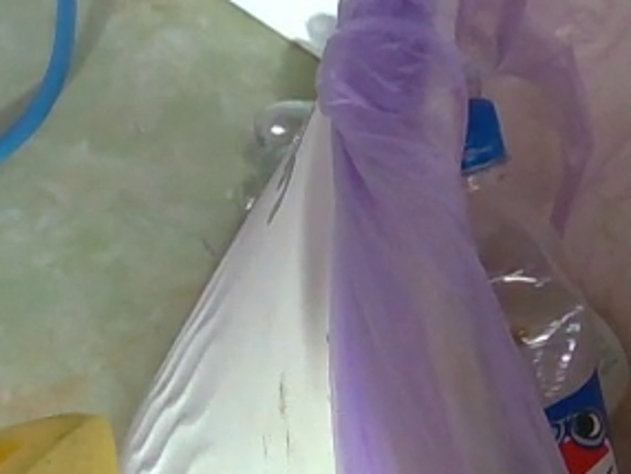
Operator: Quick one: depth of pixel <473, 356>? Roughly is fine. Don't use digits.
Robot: Eight centimetres
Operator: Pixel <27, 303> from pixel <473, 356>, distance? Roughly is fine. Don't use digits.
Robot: Thirty-one centimetres
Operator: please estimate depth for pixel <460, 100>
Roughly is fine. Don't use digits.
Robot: Eight centimetres
